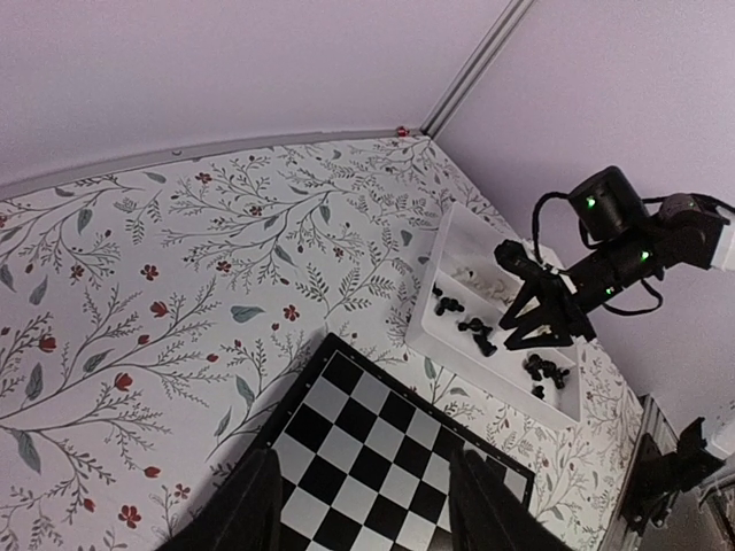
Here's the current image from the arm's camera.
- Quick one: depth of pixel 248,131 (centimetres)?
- 51.3 centimetres
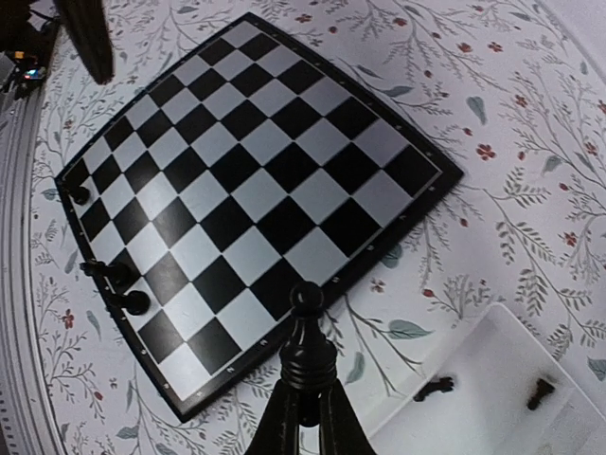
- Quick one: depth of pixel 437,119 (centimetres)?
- 25.2 centimetres
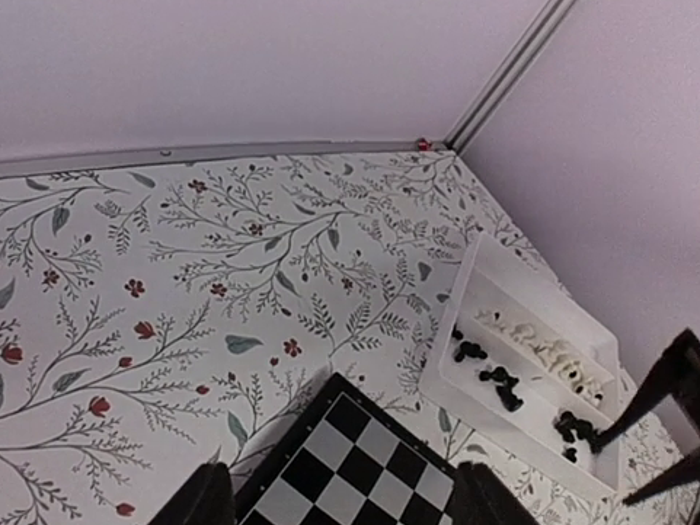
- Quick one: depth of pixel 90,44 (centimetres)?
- 36.2 centimetres
